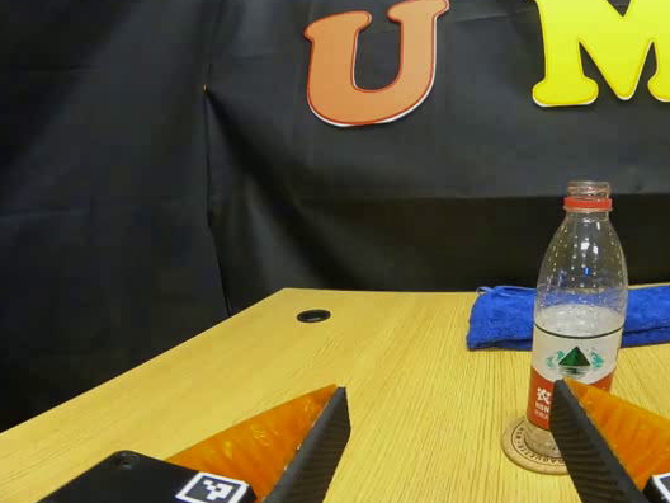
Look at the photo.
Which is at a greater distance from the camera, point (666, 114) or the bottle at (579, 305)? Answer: Point (666, 114).
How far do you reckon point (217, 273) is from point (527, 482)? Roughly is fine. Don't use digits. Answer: Thirty inches.
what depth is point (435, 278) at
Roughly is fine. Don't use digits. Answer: Twenty-seven inches.
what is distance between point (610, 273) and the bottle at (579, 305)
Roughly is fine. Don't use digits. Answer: One inch.
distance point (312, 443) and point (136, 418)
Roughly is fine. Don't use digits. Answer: Thirteen inches.
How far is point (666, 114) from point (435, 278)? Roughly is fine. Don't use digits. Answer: Twenty inches.
